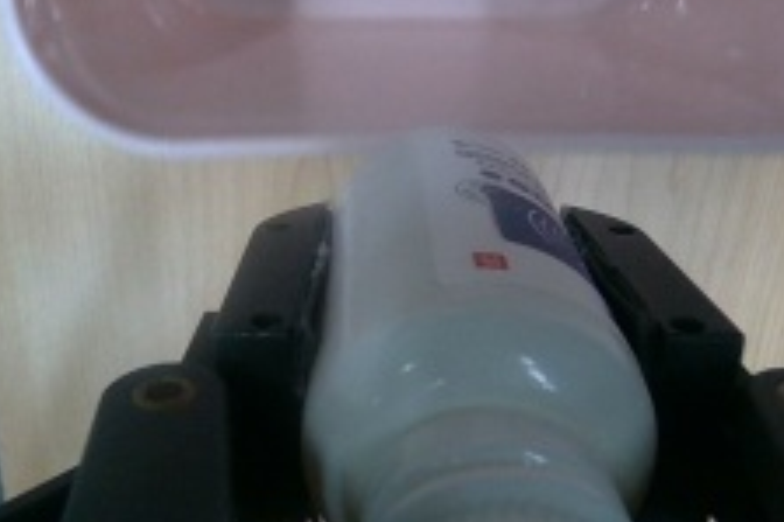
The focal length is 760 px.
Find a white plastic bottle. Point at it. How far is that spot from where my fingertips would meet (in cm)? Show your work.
Where the fingertips would meet: pixel (426, 282), depth ≈ 11.2 cm
White plastic bottle: pixel (477, 404), depth ≈ 6.7 cm
Forward = object depth - fingertip depth = 6.7 - 11.2 = -4.5 cm
Right of the fingertips ≈ 0.1 cm
Down from the fingertips ≈ 0.8 cm
Straight-line distance = sqrt(forward^2 + right^2 + down^2) = sqrt((-4.5)^2 + 0.1^2 + 0.8^2) = 4.6 cm
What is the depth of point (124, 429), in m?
0.066
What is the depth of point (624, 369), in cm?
7.1
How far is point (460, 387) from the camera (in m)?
0.067
